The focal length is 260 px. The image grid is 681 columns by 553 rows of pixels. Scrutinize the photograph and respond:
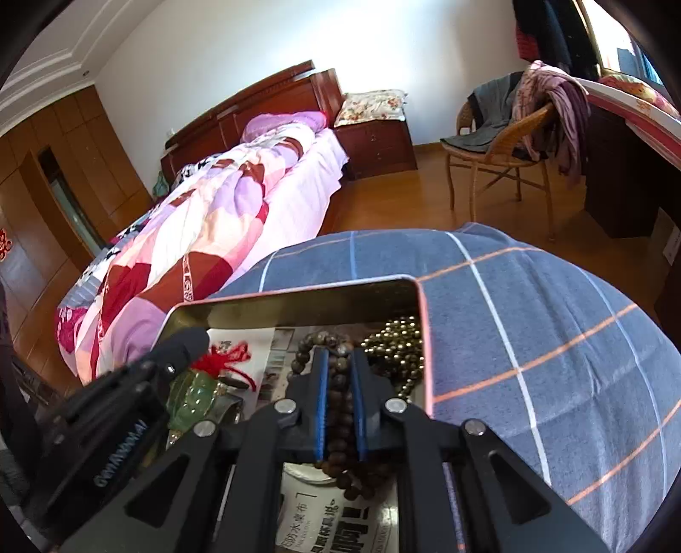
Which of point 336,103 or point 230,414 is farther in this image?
point 336,103

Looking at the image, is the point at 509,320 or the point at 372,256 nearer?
the point at 509,320

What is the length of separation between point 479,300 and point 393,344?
0.074m

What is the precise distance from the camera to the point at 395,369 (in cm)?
13.1

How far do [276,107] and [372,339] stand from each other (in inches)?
86.36

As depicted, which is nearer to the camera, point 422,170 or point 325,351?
point 325,351

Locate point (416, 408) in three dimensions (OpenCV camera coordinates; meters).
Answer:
(0.027, 0.038, 0.075)

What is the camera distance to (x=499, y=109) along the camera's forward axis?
768 millimetres

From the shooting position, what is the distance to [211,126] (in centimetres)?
187.2

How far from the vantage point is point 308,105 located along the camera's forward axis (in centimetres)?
162.4

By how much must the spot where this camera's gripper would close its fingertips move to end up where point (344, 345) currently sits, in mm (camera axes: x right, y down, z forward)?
(5, -9, 1)

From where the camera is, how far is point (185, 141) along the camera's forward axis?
2001mm

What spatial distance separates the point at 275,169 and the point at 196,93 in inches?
76.70

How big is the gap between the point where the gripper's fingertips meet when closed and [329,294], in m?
0.044

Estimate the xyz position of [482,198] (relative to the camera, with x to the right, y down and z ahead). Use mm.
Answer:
(840, -513, 1220)

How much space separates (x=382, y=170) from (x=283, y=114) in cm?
86.7

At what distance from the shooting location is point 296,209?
102.4 centimetres

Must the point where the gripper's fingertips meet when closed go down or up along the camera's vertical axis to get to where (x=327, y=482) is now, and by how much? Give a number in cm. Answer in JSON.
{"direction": "down", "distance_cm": 6.6}

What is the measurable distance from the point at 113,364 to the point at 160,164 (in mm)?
2968

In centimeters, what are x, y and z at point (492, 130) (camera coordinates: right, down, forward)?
(68.9, -68.6, 80.5)

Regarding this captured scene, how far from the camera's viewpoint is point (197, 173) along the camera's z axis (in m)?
1.253

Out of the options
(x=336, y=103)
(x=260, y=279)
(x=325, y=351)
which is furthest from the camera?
(x=336, y=103)

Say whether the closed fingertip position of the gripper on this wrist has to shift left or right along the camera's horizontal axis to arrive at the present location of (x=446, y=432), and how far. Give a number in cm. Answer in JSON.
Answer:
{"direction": "right", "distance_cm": 3.5}

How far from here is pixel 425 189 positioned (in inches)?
59.11

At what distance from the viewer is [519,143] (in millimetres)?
649

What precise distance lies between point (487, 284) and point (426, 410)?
0.114 metres

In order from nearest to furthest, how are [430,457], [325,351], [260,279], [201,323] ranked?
[430,457] → [325,351] → [201,323] → [260,279]
